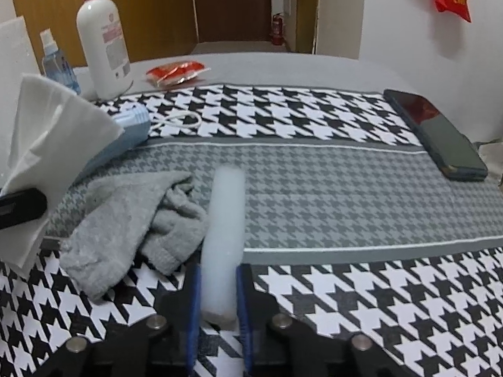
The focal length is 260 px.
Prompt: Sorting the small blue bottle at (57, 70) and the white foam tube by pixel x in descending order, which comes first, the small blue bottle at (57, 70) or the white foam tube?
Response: the white foam tube

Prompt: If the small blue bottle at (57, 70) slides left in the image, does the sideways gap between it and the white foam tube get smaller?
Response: no

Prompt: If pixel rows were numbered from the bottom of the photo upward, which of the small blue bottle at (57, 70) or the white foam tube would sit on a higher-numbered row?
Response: the small blue bottle

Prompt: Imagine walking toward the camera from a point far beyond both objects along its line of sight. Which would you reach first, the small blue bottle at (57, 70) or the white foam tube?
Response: the small blue bottle

